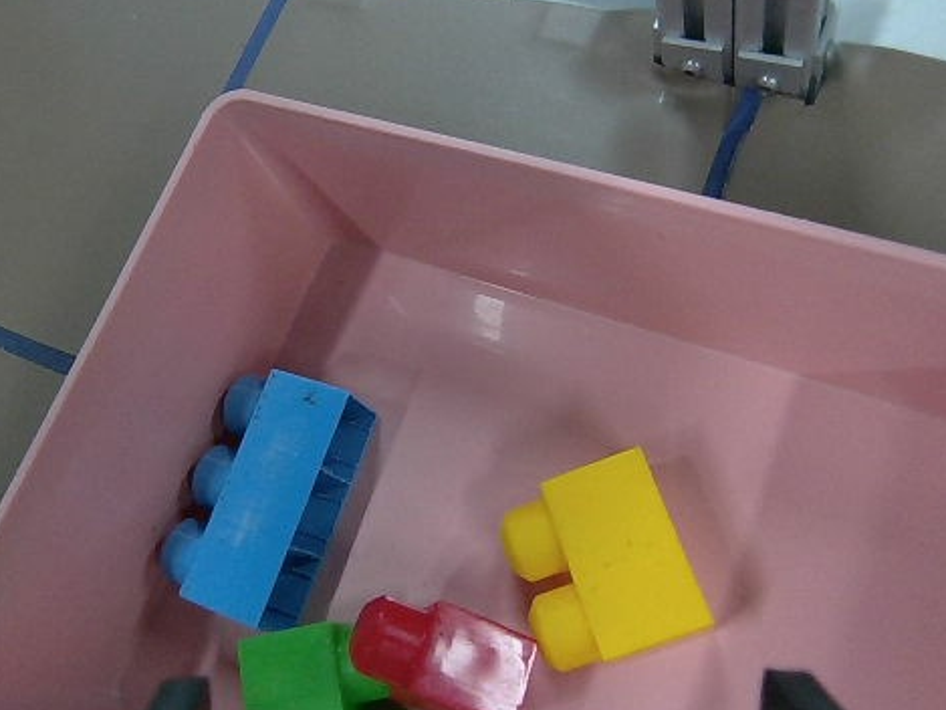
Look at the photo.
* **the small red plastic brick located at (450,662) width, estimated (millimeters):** 36
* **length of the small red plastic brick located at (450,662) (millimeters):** 60
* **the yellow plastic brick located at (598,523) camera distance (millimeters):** 316
